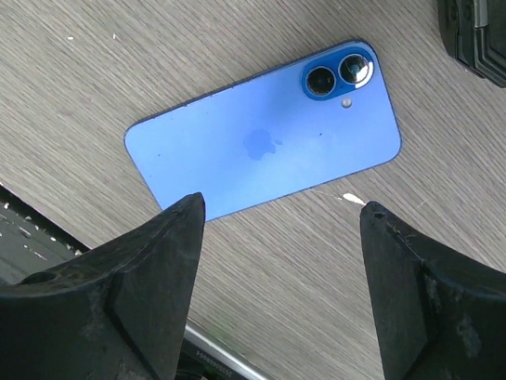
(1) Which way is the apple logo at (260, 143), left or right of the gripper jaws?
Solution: It's left for the apple logo at (260, 143).
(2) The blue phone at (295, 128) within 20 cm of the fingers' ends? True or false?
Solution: true
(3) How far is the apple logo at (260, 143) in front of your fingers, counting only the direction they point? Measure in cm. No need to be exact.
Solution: 7 cm or so.
